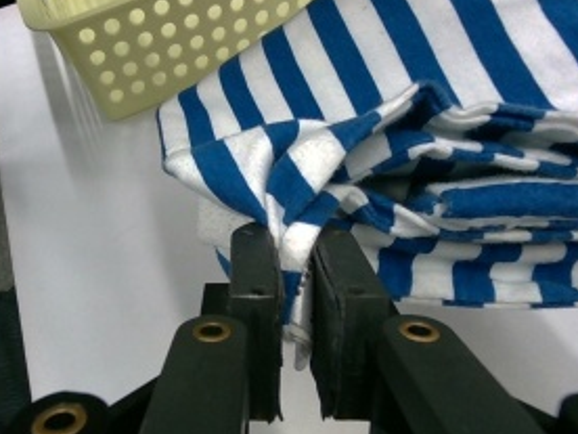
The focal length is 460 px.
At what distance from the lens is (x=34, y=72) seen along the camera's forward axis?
0.34 metres

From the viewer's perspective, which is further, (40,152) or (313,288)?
(40,152)

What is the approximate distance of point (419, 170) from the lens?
0.11 m

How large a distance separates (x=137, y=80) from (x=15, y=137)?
10.3 cm

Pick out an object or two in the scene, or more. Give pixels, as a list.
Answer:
- cloth [478,154]

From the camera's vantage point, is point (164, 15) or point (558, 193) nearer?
point (558, 193)

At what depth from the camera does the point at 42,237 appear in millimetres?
258

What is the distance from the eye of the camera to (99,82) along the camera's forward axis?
0.892ft

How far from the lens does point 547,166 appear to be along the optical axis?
0.11 m

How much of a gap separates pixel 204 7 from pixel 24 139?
15.7 centimetres

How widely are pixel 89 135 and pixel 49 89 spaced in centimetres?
6.7

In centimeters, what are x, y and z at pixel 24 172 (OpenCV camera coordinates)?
(-17.6, -2.9, 28.7)

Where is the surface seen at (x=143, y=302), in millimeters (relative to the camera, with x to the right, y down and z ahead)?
(-76, 45, 230)

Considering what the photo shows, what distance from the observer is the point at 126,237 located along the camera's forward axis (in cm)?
25.4

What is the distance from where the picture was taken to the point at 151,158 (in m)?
0.28

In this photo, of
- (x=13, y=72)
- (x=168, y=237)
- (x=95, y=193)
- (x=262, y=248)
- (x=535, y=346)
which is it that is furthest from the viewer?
(x=13, y=72)

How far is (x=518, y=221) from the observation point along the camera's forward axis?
0.344 feet

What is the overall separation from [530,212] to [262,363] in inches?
2.64
